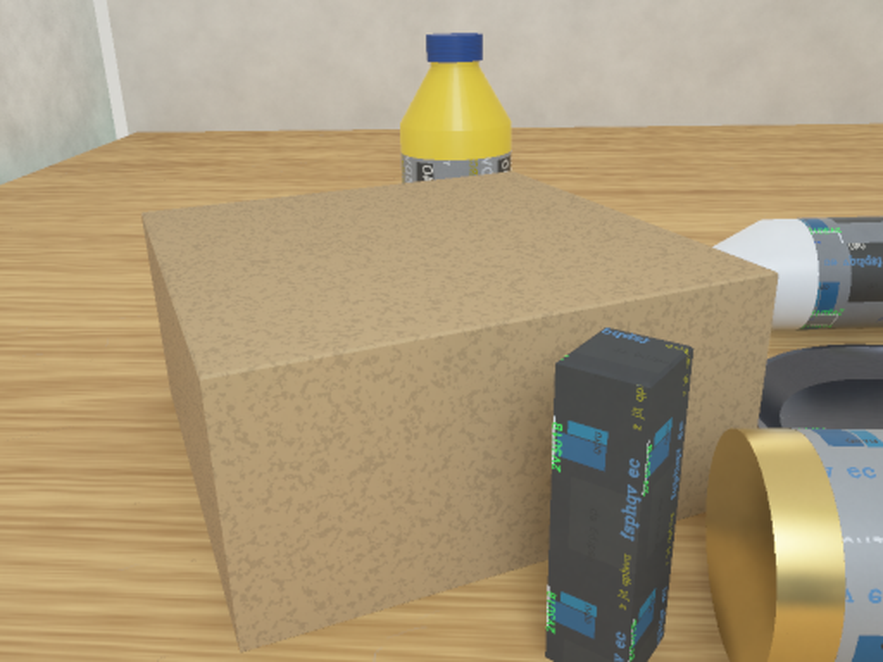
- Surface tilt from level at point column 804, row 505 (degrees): 34°
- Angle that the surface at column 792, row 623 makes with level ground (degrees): 83°
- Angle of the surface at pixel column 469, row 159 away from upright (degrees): 1°
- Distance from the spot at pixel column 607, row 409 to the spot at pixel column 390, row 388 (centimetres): 6 centimetres
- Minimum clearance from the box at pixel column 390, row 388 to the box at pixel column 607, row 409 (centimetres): 2 centimetres
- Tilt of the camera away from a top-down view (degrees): 68°
